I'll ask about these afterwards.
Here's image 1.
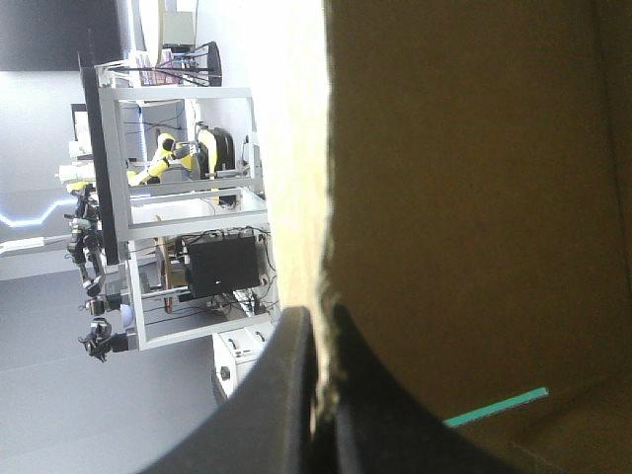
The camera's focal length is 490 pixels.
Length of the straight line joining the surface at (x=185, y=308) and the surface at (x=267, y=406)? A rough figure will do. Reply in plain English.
Straight-line distance, the surface at (x=185, y=308) to the surface at (x=267, y=406): 302 cm.
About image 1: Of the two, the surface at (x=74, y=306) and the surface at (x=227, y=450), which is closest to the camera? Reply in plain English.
Checking the surface at (x=74, y=306) against the surface at (x=227, y=450), the one with less depth is the surface at (x=227, y=450).
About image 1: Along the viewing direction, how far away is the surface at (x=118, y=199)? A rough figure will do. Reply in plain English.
The surface at (x=118, y=199) has a depth from the camera of 152 cm.
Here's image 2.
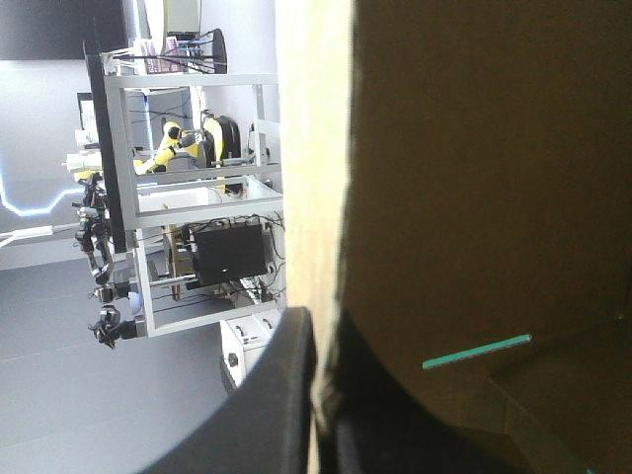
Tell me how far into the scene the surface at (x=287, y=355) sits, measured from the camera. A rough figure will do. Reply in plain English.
The surface at (x=287, y=355) has a depth from the camera of 9 cm.
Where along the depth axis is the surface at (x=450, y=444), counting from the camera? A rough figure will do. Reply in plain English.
The distance from the camera to the surface at (x=450, y=444) is 6 cm.
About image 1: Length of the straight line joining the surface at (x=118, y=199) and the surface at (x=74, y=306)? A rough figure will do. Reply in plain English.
Between the surface at (x=118, y=199) and the surface at (x=74, y=306), the distance is 222 cm.
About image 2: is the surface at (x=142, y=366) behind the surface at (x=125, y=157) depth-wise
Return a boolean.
True
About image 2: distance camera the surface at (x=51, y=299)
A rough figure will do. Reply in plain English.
The estimated depth of the surface at (x=51, y=299) from the camera is 335 cm.
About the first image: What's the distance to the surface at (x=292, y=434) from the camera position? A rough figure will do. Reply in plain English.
The distance from the camera to the surface at (x=292, y=434) is 7 cm.
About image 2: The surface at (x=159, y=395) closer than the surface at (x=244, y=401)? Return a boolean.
False
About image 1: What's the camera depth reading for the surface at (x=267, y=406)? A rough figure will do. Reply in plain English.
The camera sees the surface at (x=267, y=406) at a depth of 8 cm.
